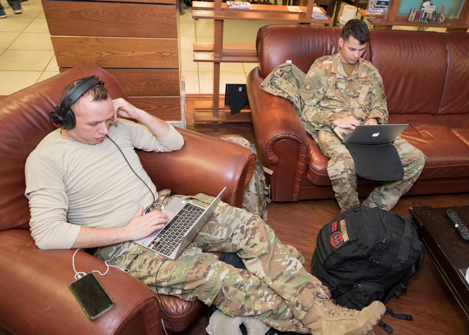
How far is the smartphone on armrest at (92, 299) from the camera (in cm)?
110.4
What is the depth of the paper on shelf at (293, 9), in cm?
280.5
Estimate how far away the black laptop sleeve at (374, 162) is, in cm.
210.4
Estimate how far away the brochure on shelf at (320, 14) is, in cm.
279.9
